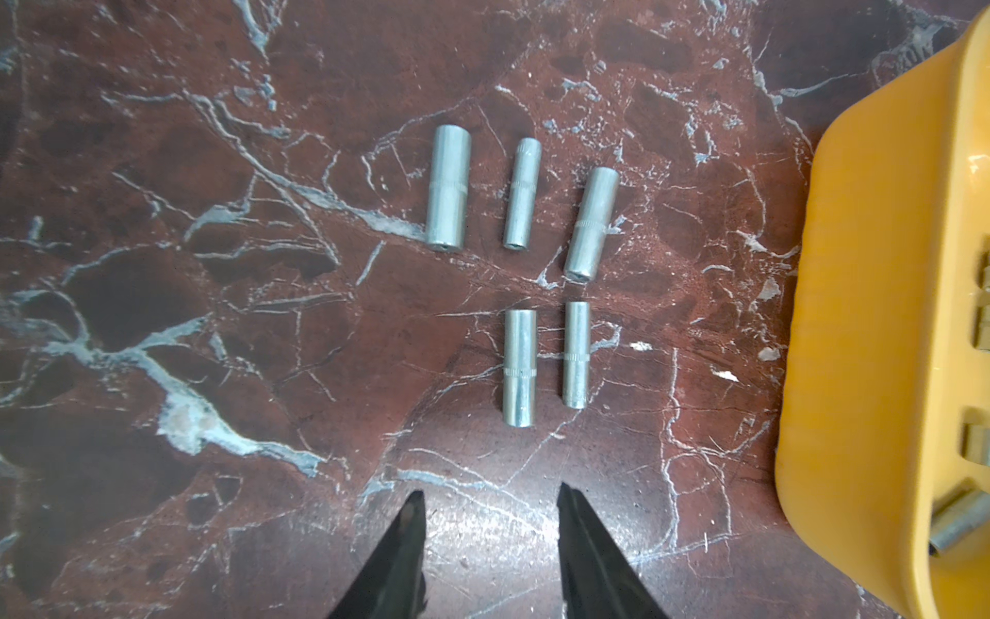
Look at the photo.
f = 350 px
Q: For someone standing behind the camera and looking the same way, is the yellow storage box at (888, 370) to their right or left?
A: right
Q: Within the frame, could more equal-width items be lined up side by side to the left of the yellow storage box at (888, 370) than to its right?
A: yes
